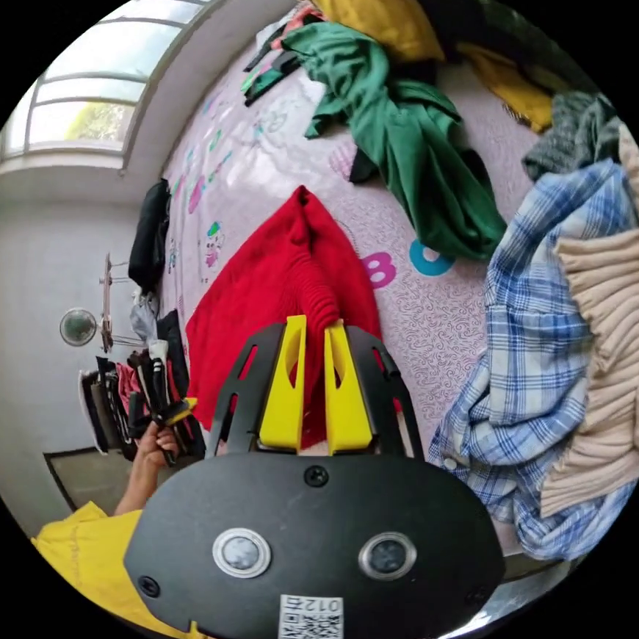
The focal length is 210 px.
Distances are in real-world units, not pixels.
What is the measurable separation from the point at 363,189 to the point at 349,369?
0.746 ft

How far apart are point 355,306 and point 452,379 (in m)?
0.122

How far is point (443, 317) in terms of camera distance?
0.578ft

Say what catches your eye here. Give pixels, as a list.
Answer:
- yellow sleeve [90, 566]
- window [83, 96]

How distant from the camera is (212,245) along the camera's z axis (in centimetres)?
44.0

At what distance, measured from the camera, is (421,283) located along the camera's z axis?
0.618 feet

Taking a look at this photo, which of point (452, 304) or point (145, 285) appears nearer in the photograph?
point (452, 304)

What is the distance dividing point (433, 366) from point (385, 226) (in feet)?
0.506

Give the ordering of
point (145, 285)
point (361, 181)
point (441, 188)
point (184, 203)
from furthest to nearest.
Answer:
1. point (145, 285)
2. point (184, 203)
3. point (361, 181)
4. point (441, 188)

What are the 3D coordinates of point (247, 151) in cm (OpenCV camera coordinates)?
(-16.6, -39.8, 37.4)

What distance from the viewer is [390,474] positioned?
0.147 feet

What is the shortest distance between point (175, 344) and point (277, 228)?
563 millimetres

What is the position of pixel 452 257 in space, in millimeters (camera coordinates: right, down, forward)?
(127, -58, 168)

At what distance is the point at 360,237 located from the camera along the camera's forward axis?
0.225 m

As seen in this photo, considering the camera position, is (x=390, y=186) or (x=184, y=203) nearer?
(x=390, y=186)

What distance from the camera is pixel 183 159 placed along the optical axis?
76.3 cm

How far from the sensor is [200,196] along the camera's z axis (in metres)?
0.518

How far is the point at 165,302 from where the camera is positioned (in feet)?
2.339
